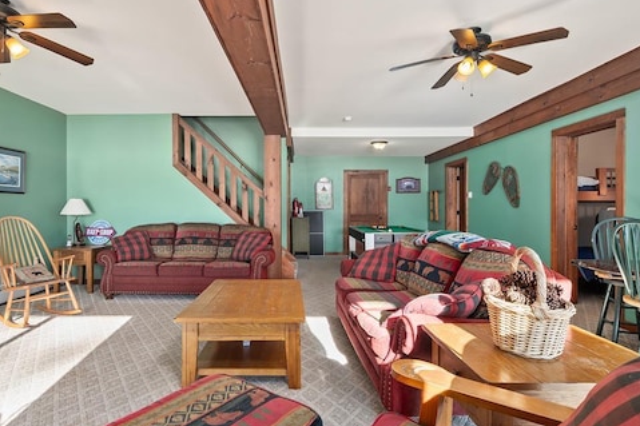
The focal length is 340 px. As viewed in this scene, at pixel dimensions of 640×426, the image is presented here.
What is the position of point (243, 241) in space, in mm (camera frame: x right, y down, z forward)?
(-1036, 375, 4507)

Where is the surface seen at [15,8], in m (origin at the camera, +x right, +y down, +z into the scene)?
(-2.07, -1.39, 2.17)

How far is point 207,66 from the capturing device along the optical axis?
3.15m

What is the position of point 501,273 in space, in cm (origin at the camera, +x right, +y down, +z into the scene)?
(96, 32, 195)

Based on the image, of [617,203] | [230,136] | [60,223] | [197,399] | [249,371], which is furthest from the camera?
[230,136]

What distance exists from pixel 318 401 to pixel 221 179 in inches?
149

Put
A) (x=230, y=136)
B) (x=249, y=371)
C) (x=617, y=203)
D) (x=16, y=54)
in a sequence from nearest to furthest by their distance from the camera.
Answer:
(x=249, y=371) < (x=16, y=54) < (x=617, y=203) < (x=230, y=136)

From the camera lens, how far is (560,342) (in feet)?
4.19

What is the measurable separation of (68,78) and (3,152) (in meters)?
1.25

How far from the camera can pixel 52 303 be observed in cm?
365

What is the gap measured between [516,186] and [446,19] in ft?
10.7

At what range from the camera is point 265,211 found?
4.98 meters

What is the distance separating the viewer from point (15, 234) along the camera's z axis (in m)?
3.44

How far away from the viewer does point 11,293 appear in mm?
2905

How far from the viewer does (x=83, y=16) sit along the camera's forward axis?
7.53 feet

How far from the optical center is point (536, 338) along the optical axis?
1.26 metres

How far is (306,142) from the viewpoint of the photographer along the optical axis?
6207mm

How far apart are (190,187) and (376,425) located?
179 inches

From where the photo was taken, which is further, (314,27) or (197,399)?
(314,27)

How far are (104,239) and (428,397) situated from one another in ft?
16.1

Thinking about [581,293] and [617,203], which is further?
[581,293]

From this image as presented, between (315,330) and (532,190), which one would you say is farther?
(532,190)

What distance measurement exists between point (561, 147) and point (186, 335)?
4.53 metres
